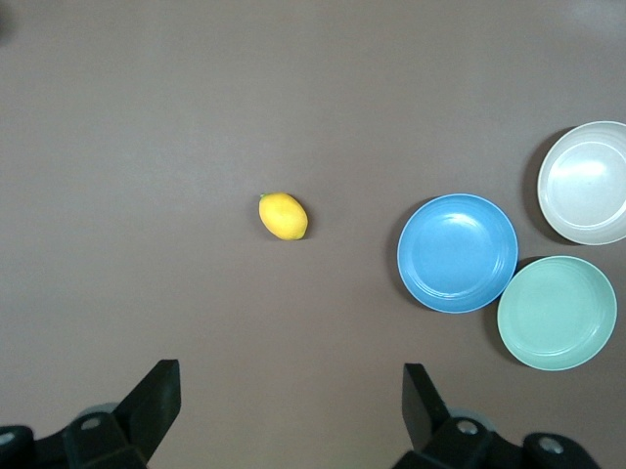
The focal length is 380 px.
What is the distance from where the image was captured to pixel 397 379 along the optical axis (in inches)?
26.15

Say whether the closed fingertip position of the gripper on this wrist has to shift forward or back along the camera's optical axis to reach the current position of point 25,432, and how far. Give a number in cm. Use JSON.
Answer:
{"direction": "back", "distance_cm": 6.3}

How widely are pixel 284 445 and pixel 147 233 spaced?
1.468ft

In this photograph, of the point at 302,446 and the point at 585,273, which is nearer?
the point at 585,273

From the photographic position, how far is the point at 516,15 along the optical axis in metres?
0.60

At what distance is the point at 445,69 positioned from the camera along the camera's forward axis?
610mm

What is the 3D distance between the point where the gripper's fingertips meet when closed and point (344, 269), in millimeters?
485

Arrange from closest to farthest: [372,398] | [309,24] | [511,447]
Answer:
[511,447] → [309,24] → [372,398]

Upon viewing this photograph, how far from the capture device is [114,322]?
659 millimetres

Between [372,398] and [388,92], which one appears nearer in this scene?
[388,92]

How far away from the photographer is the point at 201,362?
0.67m

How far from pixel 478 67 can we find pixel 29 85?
73.5 centimetres

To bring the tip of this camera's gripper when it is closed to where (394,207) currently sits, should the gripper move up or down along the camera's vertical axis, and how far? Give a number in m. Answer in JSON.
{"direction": "up", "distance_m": 0.114}

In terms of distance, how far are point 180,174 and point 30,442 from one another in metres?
0.57

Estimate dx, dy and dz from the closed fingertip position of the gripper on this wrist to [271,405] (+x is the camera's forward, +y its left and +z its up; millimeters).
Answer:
(508, 69, -234)

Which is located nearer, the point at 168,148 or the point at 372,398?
the point at 168,148

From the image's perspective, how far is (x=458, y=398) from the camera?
66.6 cm

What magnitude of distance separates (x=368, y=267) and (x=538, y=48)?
448 mm

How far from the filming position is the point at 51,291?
2.147ft

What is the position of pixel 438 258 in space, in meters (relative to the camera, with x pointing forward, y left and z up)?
(0.634, -0.205, -0.033)

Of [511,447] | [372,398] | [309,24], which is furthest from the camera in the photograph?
[372,398]

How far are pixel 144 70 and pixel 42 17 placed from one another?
0.18 metres

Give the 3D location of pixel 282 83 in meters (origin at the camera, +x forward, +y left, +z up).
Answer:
(0.615, 0.055, 0.253)

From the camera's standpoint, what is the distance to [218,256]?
2.117ft

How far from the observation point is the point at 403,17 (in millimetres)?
602

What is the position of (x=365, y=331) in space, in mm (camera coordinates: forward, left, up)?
(656, -85, -161)

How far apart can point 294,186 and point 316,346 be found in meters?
0.28
